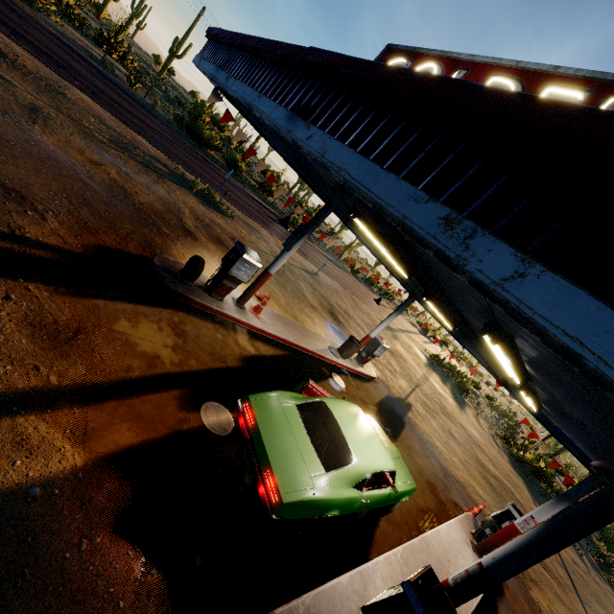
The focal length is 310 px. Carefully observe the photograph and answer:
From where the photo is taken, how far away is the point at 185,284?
7.55 meters

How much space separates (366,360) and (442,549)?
7340 mm

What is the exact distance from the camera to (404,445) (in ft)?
37.3

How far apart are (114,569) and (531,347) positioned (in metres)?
4.81

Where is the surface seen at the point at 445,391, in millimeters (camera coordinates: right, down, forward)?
(12376, 7580, 27406)

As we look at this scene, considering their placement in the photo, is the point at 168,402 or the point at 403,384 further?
the point at 403,384

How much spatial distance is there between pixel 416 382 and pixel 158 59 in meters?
78.4

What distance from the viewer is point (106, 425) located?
3.91 metres

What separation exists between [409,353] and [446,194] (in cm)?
2788

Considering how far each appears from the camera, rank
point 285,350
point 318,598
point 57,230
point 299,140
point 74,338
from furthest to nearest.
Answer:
point 285,350, point 57,230, point 74,338, point 318,598, point 299,140

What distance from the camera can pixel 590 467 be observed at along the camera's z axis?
9.61m

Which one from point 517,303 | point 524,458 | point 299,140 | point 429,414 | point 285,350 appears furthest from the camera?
point 524,458

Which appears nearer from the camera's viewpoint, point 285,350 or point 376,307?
point 285,350

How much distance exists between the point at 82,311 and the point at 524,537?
699 centimetres

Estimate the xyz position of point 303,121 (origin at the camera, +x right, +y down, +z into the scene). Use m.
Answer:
(-0.03, -1.74, 2.88)

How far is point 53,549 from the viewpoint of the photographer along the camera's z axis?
9.00 feet

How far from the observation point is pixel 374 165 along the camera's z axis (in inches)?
81.9

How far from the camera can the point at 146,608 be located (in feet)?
9.64

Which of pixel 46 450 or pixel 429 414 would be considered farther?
pixel 429 414

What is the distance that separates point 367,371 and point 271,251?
26.9ft

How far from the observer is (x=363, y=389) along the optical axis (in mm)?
12484

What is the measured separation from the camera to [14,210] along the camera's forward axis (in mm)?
5410

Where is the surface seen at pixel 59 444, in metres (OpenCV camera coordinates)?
(-2.73, 1.52, 3.38)
